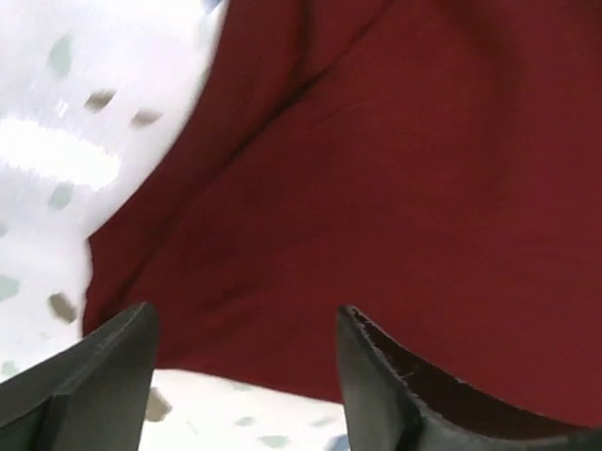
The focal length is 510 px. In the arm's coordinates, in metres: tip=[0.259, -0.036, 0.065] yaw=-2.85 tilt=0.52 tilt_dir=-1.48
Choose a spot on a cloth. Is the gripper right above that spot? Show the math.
Cloth: pixel (431, 137)
Where the gripper would land: (233, 246)
Gap right in the image ≈ 0.077 m
Gap up in the image ≈ 0.043 m
Image right, in the arm's axes = (cos(yaw), sin(yaw)) = (cos(-2.85), sin(-2.85)) = (-0.958, -0.287)
Image up, in the arm's axes = (-sin(yaw), cos(yaw)) = (0.287, -0.958)
Move = gap right * image right + gap up * image up = 0.077 * (-0.958, -0.287) + 0.043 * (0.287, -0.958) = (-0.061, -0.063) m
Target = tip + move = (0.259, -0.036) + (-0.061, -0.063) = (0.198, -0.099) m
Length of the move = sqrt((-0.061)^2 + (-0.063)^2) = 0.088 m
Lined up (within 0.02 m)? 0.088 >= 0.02, so no
